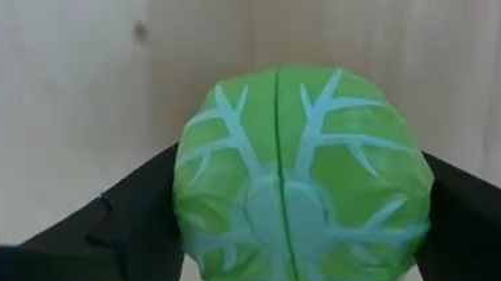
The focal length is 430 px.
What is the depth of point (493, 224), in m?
0.068
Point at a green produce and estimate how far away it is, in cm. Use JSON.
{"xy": [297, 187], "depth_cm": 7.5}
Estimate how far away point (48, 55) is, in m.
0.109
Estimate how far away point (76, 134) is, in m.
0.114
